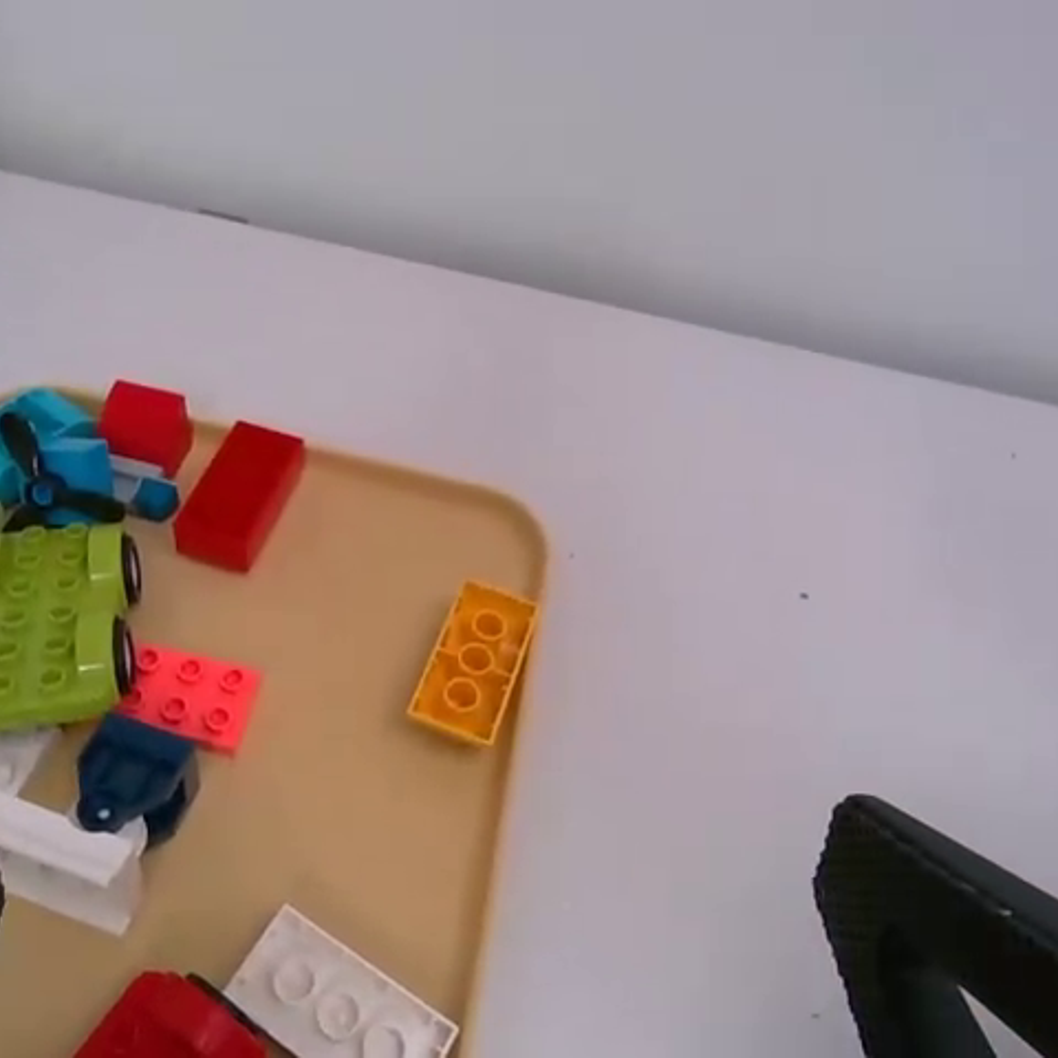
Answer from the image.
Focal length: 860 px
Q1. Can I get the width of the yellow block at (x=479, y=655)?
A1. 3.2 centimetres

